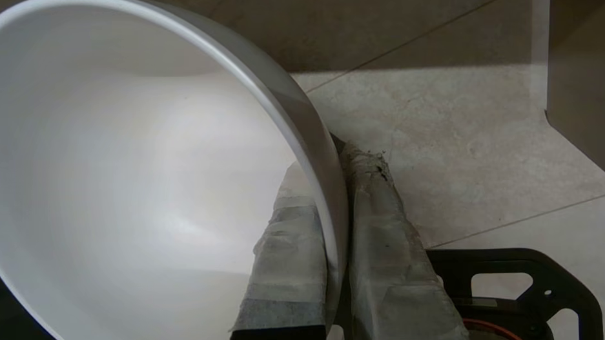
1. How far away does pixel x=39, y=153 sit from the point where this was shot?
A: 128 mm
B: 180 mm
A
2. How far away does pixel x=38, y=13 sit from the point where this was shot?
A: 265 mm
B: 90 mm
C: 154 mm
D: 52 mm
B
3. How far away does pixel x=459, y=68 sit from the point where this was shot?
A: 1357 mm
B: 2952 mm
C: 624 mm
C
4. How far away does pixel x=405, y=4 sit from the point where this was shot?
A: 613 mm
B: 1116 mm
A
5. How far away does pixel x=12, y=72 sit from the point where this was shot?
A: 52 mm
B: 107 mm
B
